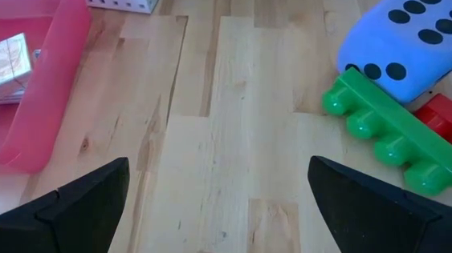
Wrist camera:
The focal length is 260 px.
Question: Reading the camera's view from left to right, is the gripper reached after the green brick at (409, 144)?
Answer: No

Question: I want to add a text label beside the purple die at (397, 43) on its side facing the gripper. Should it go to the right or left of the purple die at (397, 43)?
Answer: Left

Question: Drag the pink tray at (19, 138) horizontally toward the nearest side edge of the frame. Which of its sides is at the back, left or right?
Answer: Right

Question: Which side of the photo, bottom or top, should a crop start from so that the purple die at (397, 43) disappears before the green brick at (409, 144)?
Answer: Top

